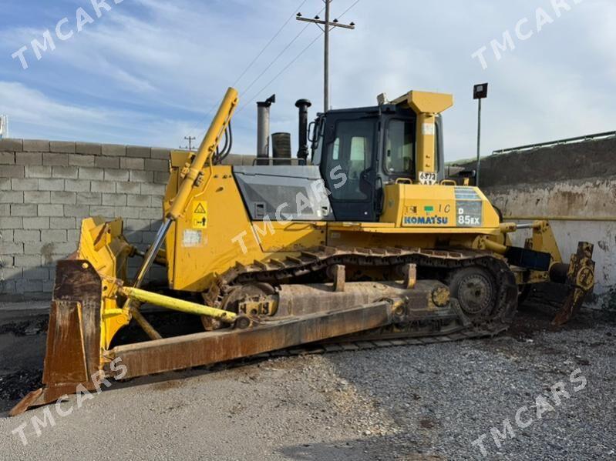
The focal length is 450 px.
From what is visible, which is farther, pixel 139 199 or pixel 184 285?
pixel 139 199

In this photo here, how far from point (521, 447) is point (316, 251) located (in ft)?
9.44

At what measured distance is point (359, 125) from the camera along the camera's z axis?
5.71 m

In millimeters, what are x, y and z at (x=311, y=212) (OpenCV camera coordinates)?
(48, -219, 5602)

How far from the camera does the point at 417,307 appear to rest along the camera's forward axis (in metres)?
5.34

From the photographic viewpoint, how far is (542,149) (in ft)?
27.7

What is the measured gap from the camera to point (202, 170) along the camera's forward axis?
198 inches

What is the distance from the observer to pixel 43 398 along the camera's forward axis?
3680 mm

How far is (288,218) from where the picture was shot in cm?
551

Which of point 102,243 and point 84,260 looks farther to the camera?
point 102,243

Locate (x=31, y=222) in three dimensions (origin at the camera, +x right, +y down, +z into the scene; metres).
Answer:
(-4.52, -0.13, 7.41)

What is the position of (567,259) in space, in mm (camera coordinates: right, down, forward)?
(4427, 499, 7734)

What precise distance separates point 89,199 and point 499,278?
21.2 ft

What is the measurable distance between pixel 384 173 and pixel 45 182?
555 cm

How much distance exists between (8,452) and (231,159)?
569 centimetres

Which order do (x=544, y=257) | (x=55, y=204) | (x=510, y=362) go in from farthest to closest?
(x=55, y=204) → (x=544, y=257) → (x=510, y=362)

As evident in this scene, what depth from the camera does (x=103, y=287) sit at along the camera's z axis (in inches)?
152

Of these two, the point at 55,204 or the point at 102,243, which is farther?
the point at 55,204

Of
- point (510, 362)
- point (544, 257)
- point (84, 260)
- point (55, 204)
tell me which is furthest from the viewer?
point (55, 204)

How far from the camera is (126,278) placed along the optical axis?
608cm

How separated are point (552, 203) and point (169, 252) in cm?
666

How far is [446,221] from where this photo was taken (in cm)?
555

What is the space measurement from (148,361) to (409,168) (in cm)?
378
